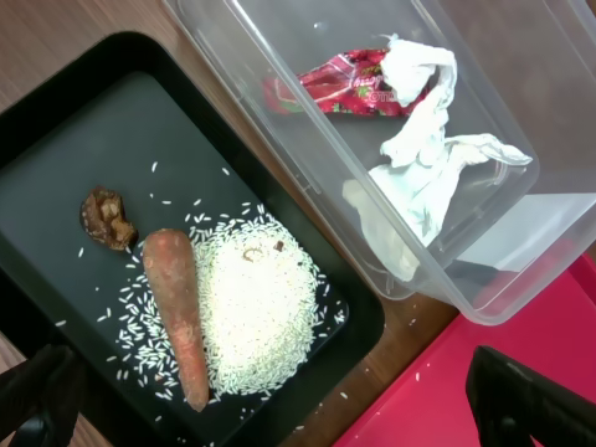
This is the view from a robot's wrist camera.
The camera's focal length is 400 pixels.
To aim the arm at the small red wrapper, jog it 0.05 m right and 0.03 m up.
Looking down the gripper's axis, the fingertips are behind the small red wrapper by 0.25 m.
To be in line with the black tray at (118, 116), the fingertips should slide 0.11 m left.
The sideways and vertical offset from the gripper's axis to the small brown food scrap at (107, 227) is 0.11 m left and 0.04 m down.
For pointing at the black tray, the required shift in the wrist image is up.
